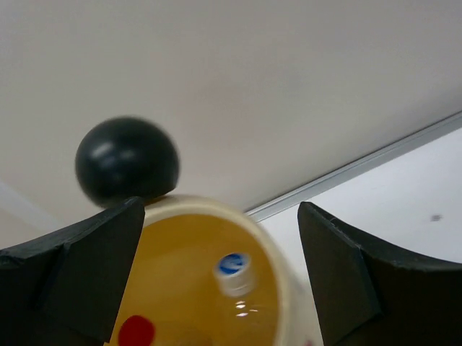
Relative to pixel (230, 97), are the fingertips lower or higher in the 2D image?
Lower.
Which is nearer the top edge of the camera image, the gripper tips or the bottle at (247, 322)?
The gripper tips.
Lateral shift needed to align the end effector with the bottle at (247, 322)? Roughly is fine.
0.02 m to the right.
